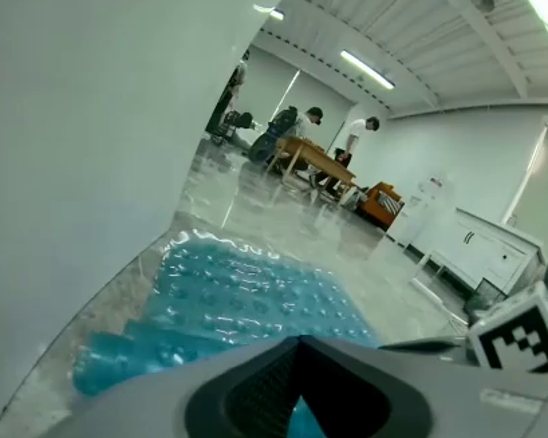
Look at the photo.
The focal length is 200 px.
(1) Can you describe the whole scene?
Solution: A tilted, wide-angle view shows a bright room with white walls and a shiny pale floor. A translucent blue, bumpy mat lies partly rolled on the floor in front of the gripper. In the background, people are gathered around a wooden table, and a white cabinet stands to the right.
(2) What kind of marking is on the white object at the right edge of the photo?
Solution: A black-and-white, blocky square marker
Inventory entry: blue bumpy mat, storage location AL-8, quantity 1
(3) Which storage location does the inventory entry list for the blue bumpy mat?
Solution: AL-8
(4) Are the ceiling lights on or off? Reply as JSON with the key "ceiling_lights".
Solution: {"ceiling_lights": "on"}
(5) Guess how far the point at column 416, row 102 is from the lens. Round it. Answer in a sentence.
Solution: I'd say 3.5 m.
